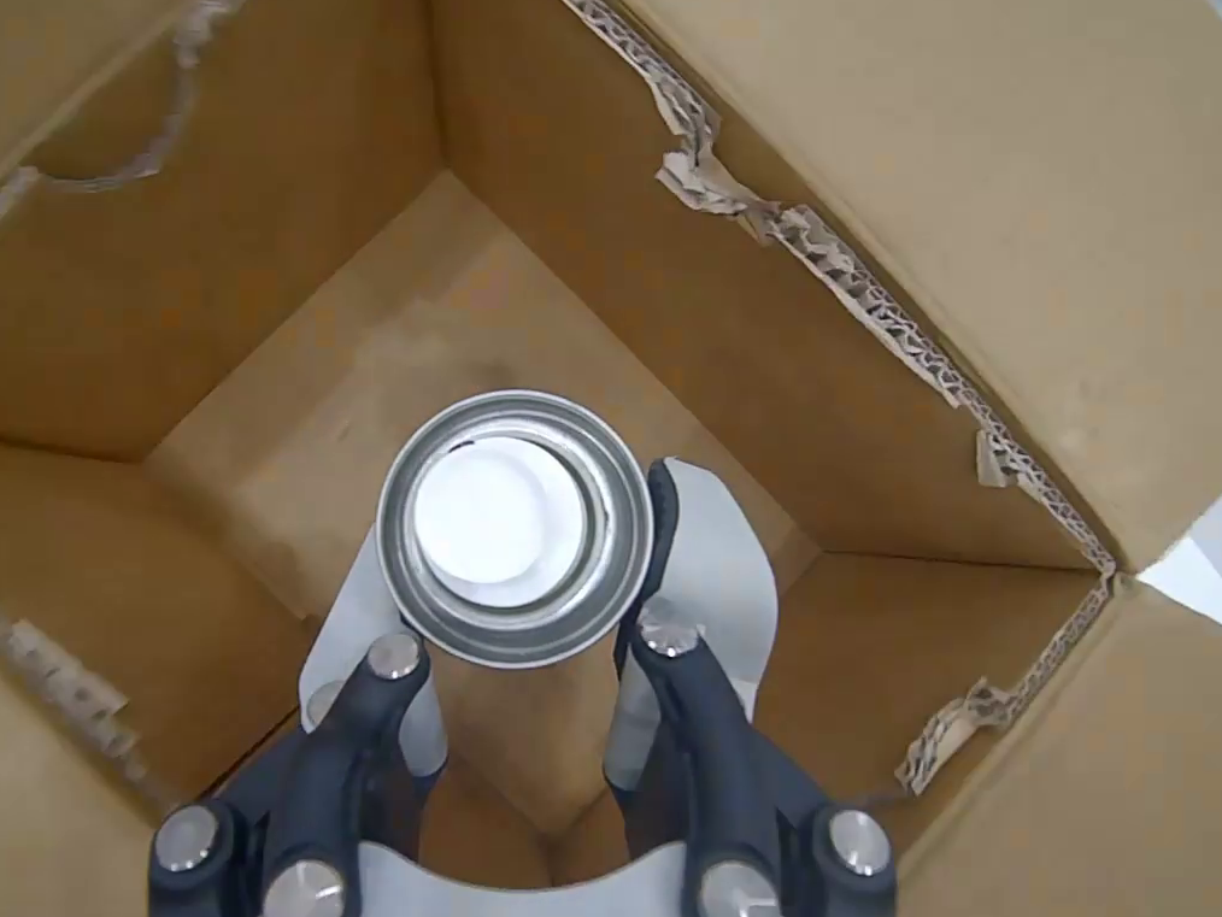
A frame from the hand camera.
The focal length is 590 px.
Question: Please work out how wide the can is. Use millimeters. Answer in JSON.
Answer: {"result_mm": 43}

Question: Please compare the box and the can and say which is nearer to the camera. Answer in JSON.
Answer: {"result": "can"}

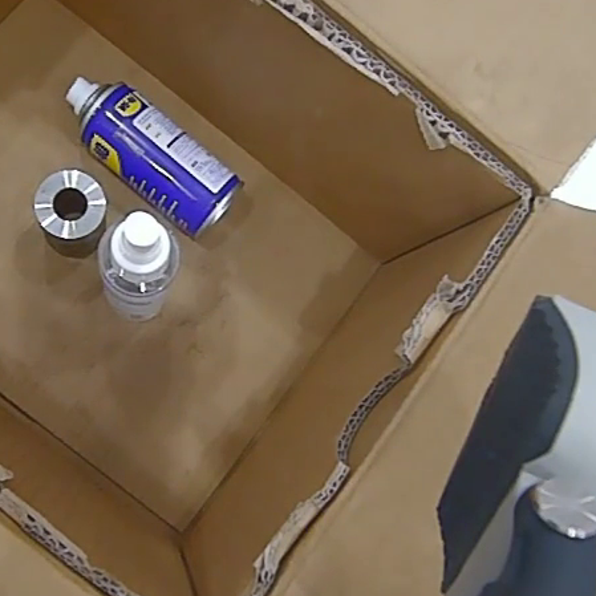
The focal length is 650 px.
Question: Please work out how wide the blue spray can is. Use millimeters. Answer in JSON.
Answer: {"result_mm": 44}

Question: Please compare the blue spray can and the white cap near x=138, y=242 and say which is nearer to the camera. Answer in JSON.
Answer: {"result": "white cap"}

